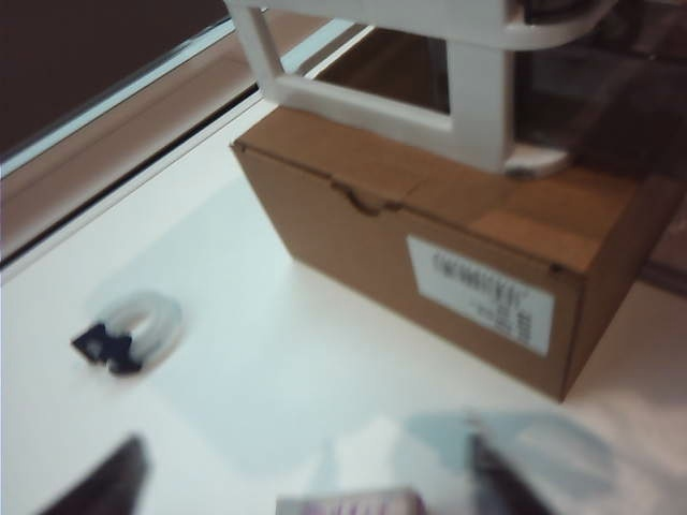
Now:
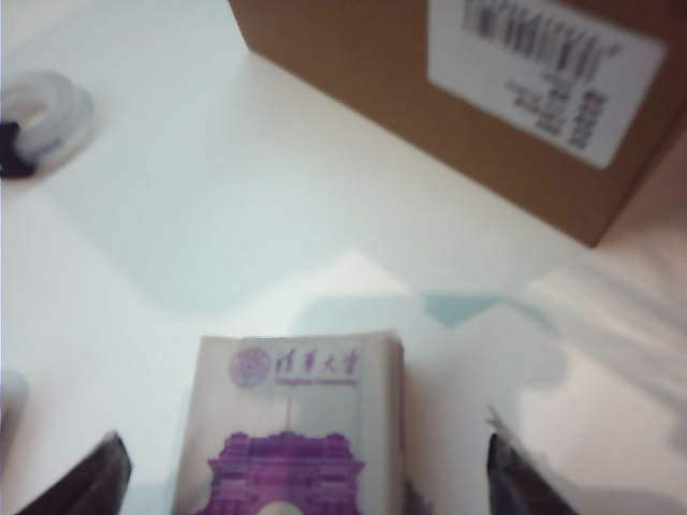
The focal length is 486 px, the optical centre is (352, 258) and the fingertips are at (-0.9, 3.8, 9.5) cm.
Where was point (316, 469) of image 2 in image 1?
out of view
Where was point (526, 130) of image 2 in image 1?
[490, 328]
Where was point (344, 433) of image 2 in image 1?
out of view
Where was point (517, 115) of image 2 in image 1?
[481, 319]
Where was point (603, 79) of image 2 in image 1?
[525, 308]
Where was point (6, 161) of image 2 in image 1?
[123, 363]
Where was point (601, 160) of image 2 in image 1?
[541, 351]
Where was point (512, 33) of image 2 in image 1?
[465, 278]
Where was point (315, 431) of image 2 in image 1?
out of view
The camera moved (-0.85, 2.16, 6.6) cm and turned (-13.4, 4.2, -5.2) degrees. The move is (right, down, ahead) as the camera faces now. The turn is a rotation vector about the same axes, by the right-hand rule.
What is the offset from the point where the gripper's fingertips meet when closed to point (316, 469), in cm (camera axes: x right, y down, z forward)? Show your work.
Match in image 1: out of view, so can't triangulate
Depth by eye: about 10.7 cm
Right of the camera = (x - centre x) * depth / focal length = (316 - 352) * 10.7 / 486 = -0.8 cm
Down from the camera = (y - centre y) * depth / focal length = (469 - 258) * 10.7 / 486 = 4.6 cm
From the fingertips = (right, down, depth) - fingertips = (-0.8, 4.6, 10.7) - (-0.9, 3.8, 9.5) = (0.1, 0.8, 1.2) cm
Between the fingers? maybe
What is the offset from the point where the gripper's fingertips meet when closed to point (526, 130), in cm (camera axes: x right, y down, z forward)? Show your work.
Match in image 1: (490, 328)
Lens distortion: small
With the camera's turn undone = (490, 328) rotated by (13.4, -4.2, 5.2) degrees = (450, 224)
Disparity in y = 224 - 130 = 94 px
Pixels from centre = 224 - 258 = -34 px
Depth = (focal length * move down - pixels from centre * move ahead) / disparity = (486 * 2.16 - (-34) * 6.6) / 94 = (1049.76 - (-224.4)) / 94 = 1274.16 / 94 = 13.6 cm
Right of the camera = (x - centre x) * depth / focal length = (526 - 352) * 13.6 / 486 = 4.9 cm
Down from the camera = (y - centre y) * depth / focal length = (130 - 258) * 13.6 / 486 = -3.6 cm
From the fingertips = (right, down, depth) - fingertips = (4.9, -3.6, 13.6) - (-0.9, 3.8, 9.5) = (5.8, -7.4, 4.1) cm
Between the fingers? no
